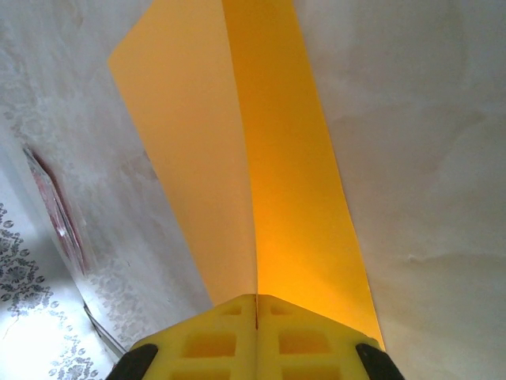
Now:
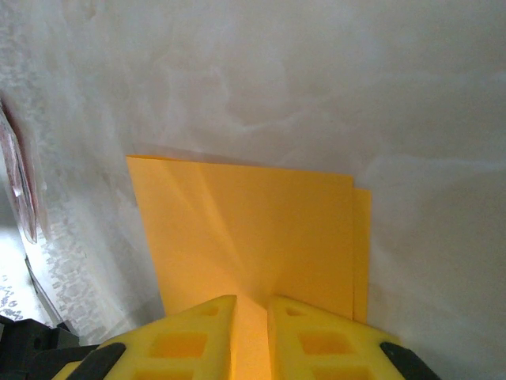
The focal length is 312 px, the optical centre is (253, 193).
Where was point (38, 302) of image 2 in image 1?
[103, 346]
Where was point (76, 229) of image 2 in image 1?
[115, 242]
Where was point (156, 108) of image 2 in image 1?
[145, 70]
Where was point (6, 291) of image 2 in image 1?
[73, 340]
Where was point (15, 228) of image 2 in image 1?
[69, 278]
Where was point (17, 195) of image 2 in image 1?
[62, 234]
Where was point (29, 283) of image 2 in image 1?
[92, 328]
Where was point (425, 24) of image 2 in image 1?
out of view
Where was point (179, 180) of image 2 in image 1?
[178, 125]
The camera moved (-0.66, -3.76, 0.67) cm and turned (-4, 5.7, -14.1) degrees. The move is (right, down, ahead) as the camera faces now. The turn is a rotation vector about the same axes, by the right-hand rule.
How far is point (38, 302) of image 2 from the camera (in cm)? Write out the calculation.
In image 1: (103, 346)
Lens distortion: small
With the camera's turn undone = (103, 346) rotated by (4, -5.7, 14.1) degrees = (36, 283)
Shift in y = 283 − 302 = -19 px
Pixels from centre = 283 − 193 = 90 px
Depth = (focal length × move down − pixels from centre × move ahead) / shift = (312 × (-3.76) − 90 × 0.67) / (-19) = (-1173.12 − 60.3) / (-19) = -1233.42 / (-19) = 64.9 cm
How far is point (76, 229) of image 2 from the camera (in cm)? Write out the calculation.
In image 1: (115, 242)
Lens distortion: small
With the camera's turn undone = (115, 242) rotated by (4, -5.7, 14.1) degrees = (71, 182)
Shift in y = 182 − 229 = -47 px
Pixels from centre = 182 − 193 = -11 px
Depth = (focal length × move down − pixels from centre × move ahead) / shift = (312 × (-3.76) − (-11) × 0.67) / (-47) = (-1173.12 − (-7.37)) / (-47) = -1165.75 / (-47) = 24.8 cm
